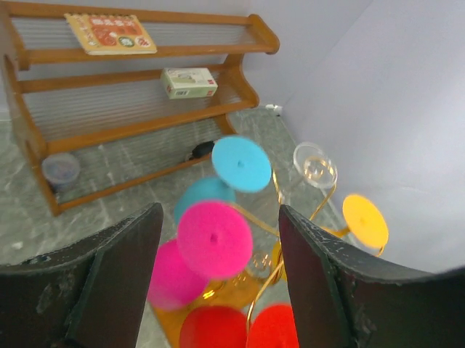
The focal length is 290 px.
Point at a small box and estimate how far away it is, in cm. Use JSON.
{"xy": [189, 82], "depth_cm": 59.7}
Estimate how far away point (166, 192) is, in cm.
65.5
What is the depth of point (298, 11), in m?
0.69
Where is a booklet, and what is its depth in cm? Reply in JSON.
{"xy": [109, 32], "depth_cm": 39.8}
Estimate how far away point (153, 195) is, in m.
0.64
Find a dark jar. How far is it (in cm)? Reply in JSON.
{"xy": [60, 170], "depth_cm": 52.0}
